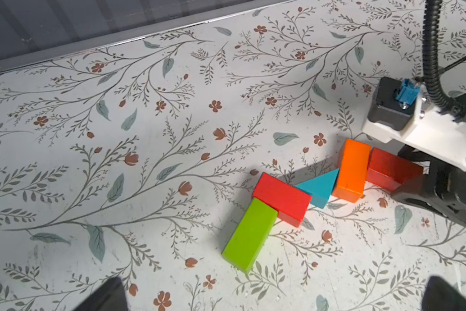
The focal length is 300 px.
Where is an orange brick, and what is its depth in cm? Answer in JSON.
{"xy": [355, 150], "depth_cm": 34.8}
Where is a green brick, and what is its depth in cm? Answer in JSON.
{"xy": [242, 250], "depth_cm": 28.8}
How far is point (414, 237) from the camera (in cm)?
33.3
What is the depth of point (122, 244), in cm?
31.1
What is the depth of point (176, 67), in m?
0.426
